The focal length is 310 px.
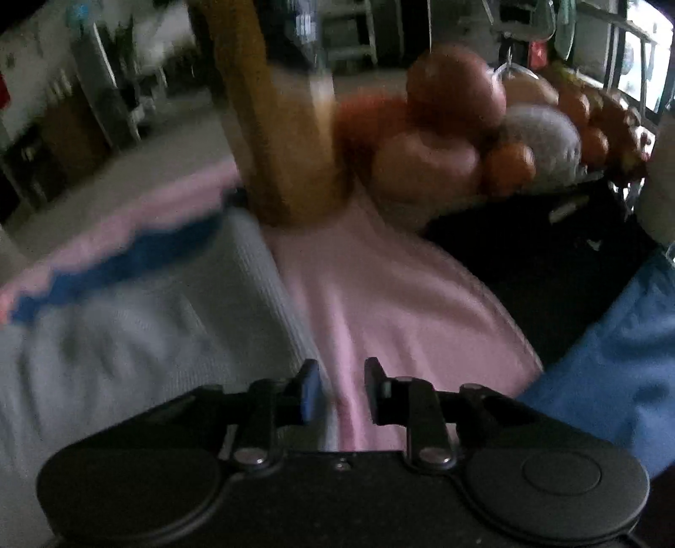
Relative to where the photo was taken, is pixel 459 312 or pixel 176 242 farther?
pixel 176 242

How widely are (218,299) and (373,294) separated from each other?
0.115 meters

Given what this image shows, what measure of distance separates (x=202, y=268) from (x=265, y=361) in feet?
0.361

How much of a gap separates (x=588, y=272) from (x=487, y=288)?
10.4 cm

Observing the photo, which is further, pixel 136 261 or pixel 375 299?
pixel 136 261

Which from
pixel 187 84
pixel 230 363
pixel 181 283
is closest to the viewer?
pixel 230 363

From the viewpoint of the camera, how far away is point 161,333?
0.212m

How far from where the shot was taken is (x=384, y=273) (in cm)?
21.9

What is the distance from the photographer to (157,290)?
24.1 cm

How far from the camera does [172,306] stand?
22.5 cm

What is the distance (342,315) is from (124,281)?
0.228 meters

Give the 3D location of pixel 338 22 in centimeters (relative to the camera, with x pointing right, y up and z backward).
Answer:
(-3.3, 164.8, -138.8)

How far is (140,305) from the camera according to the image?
23.4 centimetres

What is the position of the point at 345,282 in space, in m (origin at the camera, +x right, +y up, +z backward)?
(0.001, 0.008, -0.218)

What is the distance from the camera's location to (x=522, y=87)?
19.4 centimetres

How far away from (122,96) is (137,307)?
6.594 feet

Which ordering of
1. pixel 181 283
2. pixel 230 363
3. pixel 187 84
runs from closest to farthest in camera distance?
pixel 230 363, pixel 181 283, pixel 187 84

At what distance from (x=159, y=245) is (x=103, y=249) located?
4.35 inches

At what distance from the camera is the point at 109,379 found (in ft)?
0.645

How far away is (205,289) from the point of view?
0.231 meters

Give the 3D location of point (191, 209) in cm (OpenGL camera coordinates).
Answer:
(-16.9, 9.3, -31.1)

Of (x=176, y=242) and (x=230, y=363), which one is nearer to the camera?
(x=230, y=363)

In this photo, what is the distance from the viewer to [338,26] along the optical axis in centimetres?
140.7
